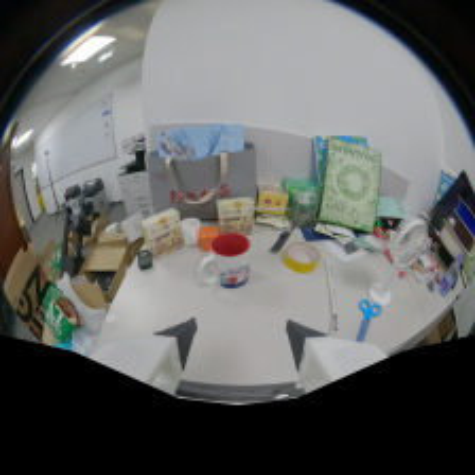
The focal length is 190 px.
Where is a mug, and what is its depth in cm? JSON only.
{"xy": [227, 259], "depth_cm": 34.2}
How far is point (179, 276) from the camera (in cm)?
42.3
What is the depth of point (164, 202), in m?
0.547
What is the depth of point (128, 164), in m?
1.865
